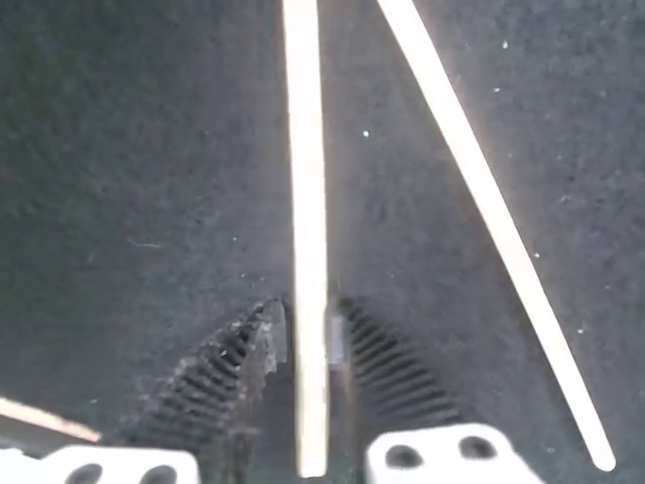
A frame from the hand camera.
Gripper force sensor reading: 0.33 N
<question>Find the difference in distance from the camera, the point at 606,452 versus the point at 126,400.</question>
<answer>1.1 inches</answer>
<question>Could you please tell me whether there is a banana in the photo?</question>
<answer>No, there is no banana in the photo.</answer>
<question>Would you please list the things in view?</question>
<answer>In view are some thin pale sticks, a dark speckled surface, and a gripper with black ridged fingers and white parts.</answer>
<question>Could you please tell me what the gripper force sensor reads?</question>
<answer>It reads 0.33 N.</answer>
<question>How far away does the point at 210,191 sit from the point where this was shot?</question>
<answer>4.2 inches</answer>
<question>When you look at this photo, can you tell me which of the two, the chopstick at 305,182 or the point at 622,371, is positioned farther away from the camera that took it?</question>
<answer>the point at 622,371</answer>
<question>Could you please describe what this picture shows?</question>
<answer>A gripper with black ridged fingers is positioned around a thin pale stick over a dark surface, with another pale stick lying at an angle to the right and part of one more at the lower left.</answer>
